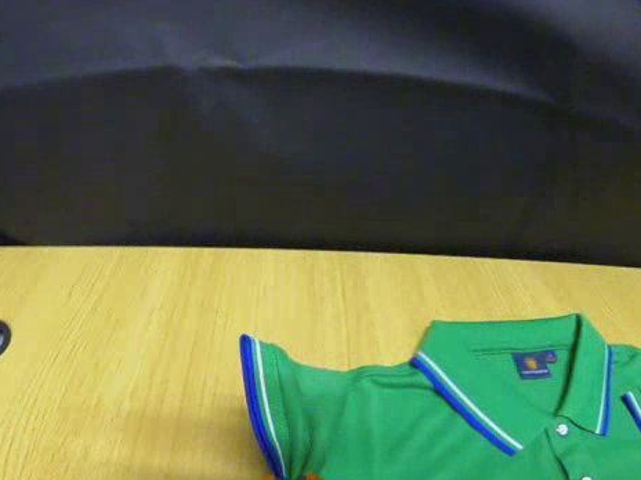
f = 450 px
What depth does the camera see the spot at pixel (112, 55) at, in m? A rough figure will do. 0.29 m
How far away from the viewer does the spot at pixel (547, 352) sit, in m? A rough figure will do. 0.29 m
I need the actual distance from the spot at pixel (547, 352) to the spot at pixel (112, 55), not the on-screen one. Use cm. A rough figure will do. 42 cm
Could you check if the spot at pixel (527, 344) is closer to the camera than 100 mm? no
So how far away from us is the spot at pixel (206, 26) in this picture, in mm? 292 mm
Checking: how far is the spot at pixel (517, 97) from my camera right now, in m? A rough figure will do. 0.32 m
